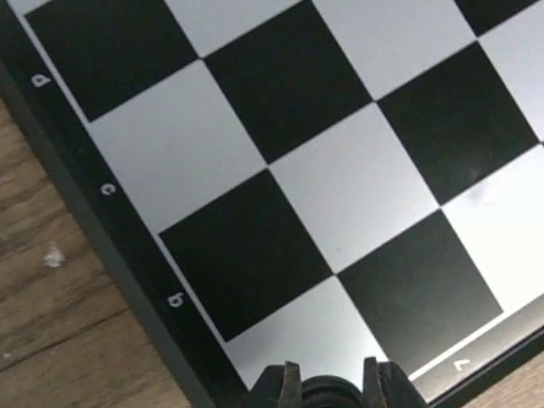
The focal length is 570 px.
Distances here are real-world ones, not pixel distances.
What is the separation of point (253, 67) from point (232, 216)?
3.7cm

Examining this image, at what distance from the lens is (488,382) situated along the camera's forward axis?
0.457ft

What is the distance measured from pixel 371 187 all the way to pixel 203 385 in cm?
6.4

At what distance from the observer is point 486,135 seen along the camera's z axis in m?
0.140

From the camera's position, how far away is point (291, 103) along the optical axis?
0.464 feet

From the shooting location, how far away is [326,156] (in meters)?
0.141

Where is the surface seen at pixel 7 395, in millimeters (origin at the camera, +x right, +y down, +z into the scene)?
(-70, 51, 158)

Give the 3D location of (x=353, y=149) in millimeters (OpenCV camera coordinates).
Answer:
(21, -14, 141)

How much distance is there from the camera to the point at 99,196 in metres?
0.143

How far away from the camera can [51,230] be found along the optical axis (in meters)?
0.159

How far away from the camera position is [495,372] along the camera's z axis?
13.9 centimetres

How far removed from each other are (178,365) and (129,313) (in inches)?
0.97

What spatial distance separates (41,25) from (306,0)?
0.214 feet

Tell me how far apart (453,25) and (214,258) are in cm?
8.4

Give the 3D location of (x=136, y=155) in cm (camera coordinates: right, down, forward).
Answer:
(-3.3, -1.2, 14.2)

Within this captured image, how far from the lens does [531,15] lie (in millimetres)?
140

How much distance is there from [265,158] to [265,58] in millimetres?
25

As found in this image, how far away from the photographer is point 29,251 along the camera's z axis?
159mm
